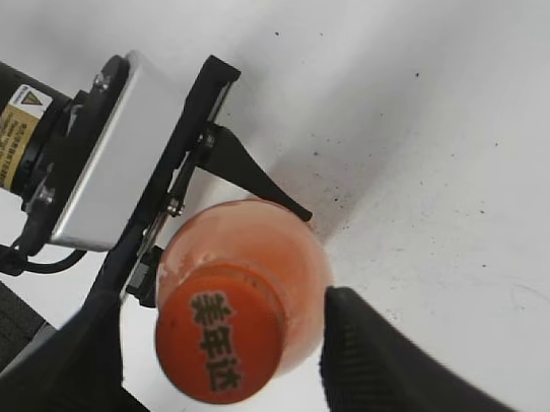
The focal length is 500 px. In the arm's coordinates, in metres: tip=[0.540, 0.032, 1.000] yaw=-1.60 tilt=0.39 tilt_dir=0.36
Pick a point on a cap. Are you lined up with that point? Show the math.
Cap: at (220, 336)
Where the gripper would land: (222, 329)
Error right in the image ~ 0.001 m
Error up in the image ~ 0.001 m
Image right, in the arm's axes = (cos(yaw), sin(yaw)) = (cos(-1.60), sin(-1.60)) = (-0.029, -1.000)
Image up, in the arm's axes = (-sin(yaw), cos(yaw)) = (1.000, -0.029)
Move = error right * image right + error up * image up = 0.001 * (-0.029, -1.000) + 0.001 * (1.000, -0.029) = (0.001, -0.001) m
New position = tip + move = (0.540, 0.032) + (0.001, -0.001) = (0.541, 0.031) m
Length of the move = sqrt(0.001**2 + (-0.001)**2) = 0.001 m
Lined up (within 0.02 m)? 0.001 < 0.02, so yes
